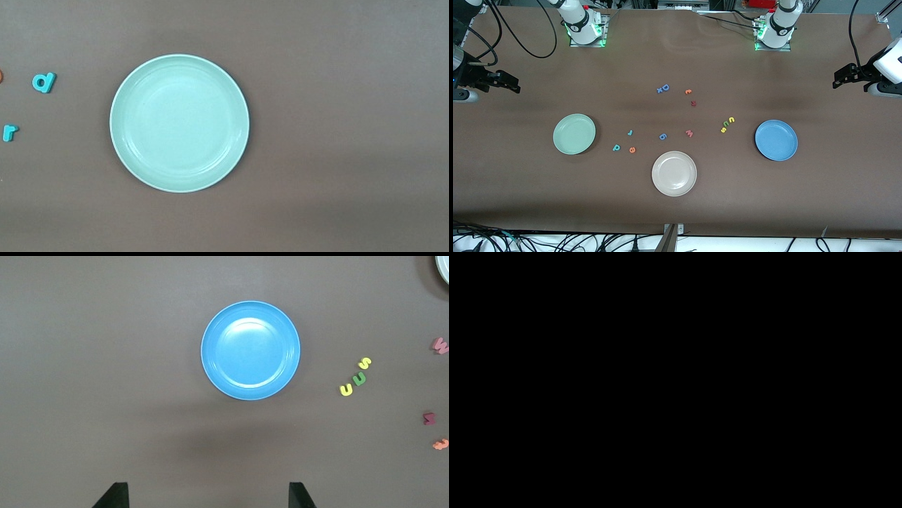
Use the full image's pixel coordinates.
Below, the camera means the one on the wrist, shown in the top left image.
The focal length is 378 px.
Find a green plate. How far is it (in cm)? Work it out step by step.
Location: (178, 122)
Edges: (130, 74), (229, 173)
Span in the image = √((229 − 130)² + (173 − 74)²) = 140 px
Real span ≈ 19.9 cm
Distance = focal length × real span / span in the image = 378 × 19.9 / 140 = 53.7 cm
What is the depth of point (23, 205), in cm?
58.4
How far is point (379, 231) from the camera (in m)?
0.597
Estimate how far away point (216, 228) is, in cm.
59.4
